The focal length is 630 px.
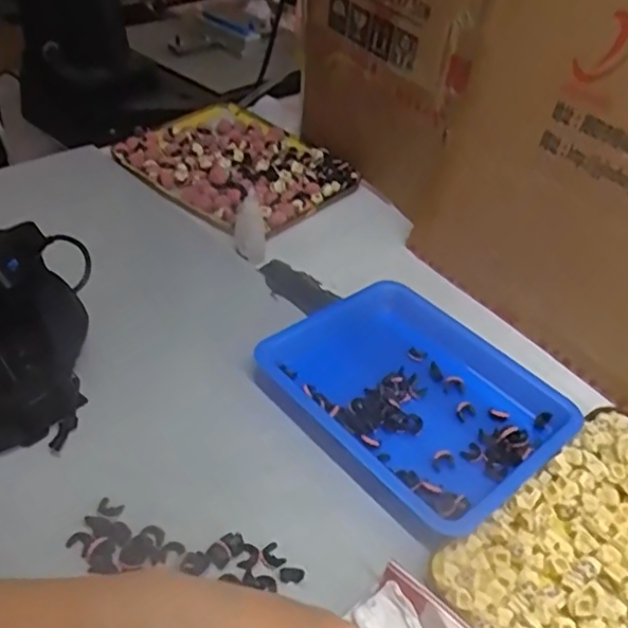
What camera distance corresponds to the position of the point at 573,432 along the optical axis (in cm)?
47.3

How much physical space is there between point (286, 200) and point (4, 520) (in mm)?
420

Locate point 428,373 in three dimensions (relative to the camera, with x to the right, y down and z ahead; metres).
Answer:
(0.096, 0.050, 0.527)

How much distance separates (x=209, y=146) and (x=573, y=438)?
0.518m

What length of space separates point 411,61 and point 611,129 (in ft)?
0.686

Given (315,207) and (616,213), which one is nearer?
(616,213)

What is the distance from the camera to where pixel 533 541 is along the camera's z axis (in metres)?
0.412

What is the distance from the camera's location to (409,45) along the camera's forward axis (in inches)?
24.01

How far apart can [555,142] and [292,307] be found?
0.869 feet

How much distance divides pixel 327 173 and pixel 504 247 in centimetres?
25.2

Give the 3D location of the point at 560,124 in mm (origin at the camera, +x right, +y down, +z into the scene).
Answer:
(199, -152, 516)

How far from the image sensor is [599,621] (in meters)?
0.374

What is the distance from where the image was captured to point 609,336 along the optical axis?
1.742ft

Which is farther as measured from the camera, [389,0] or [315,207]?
[315,207]

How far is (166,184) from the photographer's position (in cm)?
71.7

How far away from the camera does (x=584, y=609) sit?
0.379 metres

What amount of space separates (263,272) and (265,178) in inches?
5.52

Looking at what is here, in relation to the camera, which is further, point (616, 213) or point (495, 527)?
point (616, 213)

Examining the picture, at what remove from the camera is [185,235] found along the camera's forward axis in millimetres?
640

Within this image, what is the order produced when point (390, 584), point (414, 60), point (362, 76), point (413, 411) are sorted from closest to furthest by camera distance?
point (390, 584) < point (413, 411) < point (414, 60) < point (362, 76)

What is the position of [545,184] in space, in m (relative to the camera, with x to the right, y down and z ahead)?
(0.196, -0.109, 0.539)

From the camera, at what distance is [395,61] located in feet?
2.073

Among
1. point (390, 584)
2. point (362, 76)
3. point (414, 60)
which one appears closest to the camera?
point (390, 584)
